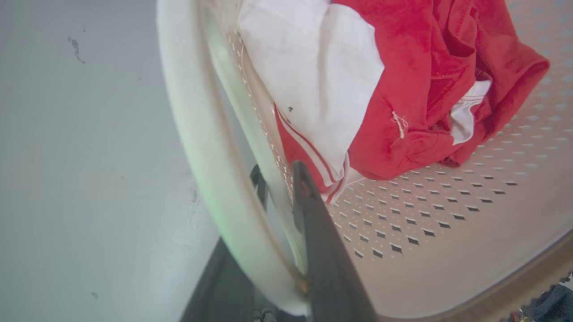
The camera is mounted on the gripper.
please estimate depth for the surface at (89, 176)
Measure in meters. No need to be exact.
Around 0.34 m.

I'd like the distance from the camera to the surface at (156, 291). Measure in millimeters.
Roughly 378 mm from the viewpoint.

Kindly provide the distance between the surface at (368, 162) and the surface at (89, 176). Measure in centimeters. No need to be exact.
About 41 cm apart.

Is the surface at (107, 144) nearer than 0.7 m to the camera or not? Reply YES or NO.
YES

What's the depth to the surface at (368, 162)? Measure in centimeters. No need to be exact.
Depth: 22 cm.

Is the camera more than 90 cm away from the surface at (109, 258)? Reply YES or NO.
NO

